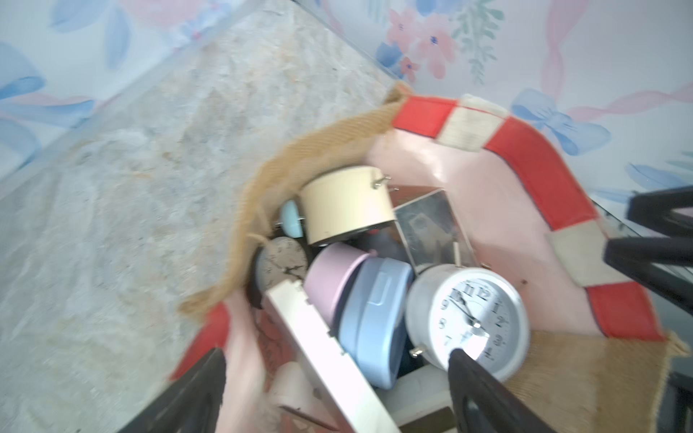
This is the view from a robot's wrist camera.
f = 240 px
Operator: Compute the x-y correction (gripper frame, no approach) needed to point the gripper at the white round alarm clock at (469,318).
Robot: 10.2 cm to the right; 6.6 cm down
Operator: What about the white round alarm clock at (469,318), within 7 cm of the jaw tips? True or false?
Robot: False
